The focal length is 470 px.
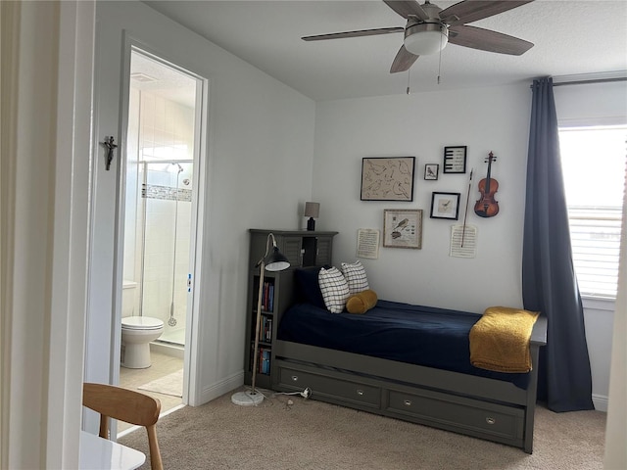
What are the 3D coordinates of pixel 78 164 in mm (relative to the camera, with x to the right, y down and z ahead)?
(-256, -78, 514)

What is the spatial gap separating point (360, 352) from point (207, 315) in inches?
45.4

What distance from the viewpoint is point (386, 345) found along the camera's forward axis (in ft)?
10.9

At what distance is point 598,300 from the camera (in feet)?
12.1

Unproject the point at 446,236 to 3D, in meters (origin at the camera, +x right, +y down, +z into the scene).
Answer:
(1.19, 0.01, 4.22)

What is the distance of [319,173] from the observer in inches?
188

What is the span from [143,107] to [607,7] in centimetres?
386

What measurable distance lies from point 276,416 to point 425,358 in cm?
111

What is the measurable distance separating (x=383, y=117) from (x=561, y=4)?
2.08 m

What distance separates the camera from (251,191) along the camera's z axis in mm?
3836

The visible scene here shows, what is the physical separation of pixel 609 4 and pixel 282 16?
178 cm

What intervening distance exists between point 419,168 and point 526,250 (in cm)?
117

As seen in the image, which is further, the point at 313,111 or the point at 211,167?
the point at 313,111

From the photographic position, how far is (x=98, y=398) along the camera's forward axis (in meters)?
1.51

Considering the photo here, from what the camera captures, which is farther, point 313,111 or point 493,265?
point 313,111

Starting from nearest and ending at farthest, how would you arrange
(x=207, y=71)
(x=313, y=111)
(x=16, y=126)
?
(x=16, y=126), (x=207, y=71), (x=313, y=111)

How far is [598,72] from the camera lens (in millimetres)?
3600

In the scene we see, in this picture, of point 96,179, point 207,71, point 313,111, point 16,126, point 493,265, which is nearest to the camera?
point 16,126

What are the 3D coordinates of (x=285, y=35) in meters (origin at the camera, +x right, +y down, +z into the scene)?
(-0.18, -1.32, 3.10)

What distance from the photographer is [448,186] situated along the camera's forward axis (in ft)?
13.8

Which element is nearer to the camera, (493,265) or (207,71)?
(207,71)

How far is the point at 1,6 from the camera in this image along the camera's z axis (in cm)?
46

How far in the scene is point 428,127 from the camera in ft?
14.1
